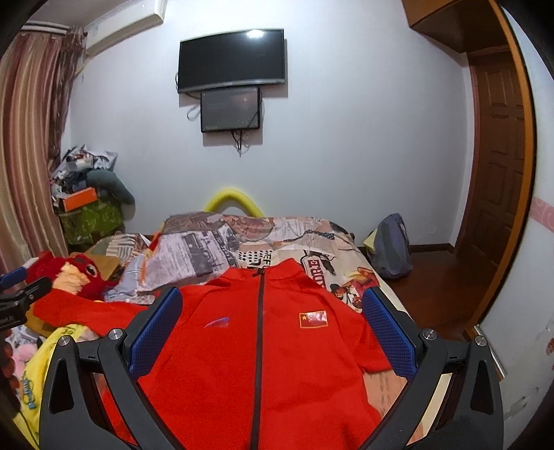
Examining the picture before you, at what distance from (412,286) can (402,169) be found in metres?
0.87

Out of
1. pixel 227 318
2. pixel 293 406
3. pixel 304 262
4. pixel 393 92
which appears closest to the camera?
pixel 293 406

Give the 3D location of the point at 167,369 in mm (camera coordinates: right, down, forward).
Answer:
(-192, 264, 300)

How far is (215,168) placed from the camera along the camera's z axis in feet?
4.63

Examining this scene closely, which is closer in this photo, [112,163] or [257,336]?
[257,336]

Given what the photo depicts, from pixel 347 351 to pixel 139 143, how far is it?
5.797 feet

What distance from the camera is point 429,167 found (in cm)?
131.9

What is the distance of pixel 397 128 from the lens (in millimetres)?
1231

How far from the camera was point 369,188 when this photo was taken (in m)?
1.42

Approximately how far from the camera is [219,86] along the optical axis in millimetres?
1125

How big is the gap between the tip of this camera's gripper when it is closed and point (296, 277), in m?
0.43

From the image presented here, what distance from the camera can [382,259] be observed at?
1.32 m

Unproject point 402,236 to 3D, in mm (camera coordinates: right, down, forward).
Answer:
(965, 59, 1331)

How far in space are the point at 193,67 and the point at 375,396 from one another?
1740mm

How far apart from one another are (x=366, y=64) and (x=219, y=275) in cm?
160.8

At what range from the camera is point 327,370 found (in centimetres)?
29.9

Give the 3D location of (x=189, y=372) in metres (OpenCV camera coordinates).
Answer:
(-0.144, 0.258, 0.297)

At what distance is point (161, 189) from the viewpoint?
58.02 inches

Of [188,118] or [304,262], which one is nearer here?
[304,262]

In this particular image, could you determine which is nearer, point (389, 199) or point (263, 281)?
point (263, 281)

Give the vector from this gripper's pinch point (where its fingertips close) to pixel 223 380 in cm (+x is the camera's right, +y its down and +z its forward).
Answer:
(-7.9, 22.2, 15.8)

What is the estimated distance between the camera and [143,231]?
161.7 cm

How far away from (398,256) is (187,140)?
66.54 inches

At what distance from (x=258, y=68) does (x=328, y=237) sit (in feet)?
3.74

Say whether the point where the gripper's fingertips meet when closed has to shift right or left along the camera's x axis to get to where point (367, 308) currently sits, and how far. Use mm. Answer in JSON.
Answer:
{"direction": "right", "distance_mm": 54}

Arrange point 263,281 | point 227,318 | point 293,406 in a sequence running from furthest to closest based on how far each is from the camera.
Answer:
point 263,281
point 227,318
point 293,406

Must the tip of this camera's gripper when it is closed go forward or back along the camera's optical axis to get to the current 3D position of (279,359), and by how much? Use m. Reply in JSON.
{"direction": "forward", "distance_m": 0.202}
